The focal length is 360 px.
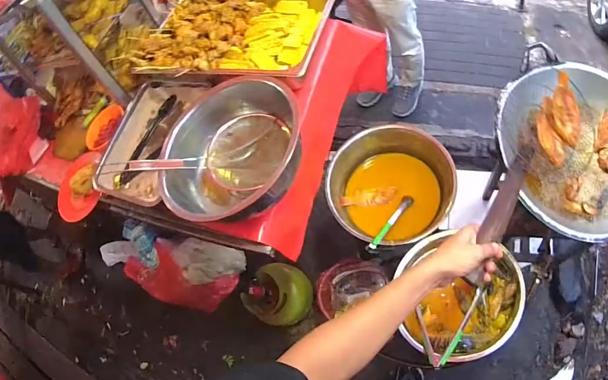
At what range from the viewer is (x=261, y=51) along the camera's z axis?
0.813m

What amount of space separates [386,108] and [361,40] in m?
0.935

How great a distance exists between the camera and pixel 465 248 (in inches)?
18.36

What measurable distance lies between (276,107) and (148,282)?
785 millimetres

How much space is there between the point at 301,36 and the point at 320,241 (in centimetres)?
92.7

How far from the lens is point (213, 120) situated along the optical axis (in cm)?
77.8

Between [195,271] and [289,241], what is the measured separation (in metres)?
0.446

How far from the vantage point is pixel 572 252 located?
1.212m

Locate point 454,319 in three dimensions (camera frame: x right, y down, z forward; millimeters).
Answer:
(381, 354, 851)

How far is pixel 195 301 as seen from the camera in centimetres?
120.4

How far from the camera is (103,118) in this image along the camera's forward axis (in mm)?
950

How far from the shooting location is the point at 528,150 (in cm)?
72.3

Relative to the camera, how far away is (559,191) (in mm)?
744

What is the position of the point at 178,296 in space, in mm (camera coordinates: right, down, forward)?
(-440, 373, 1161)

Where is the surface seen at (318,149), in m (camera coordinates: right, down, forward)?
(0.034, -0.096, 0.855)

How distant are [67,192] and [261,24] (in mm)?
754

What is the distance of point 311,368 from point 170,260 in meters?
0.780

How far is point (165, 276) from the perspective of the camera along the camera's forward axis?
1.108m
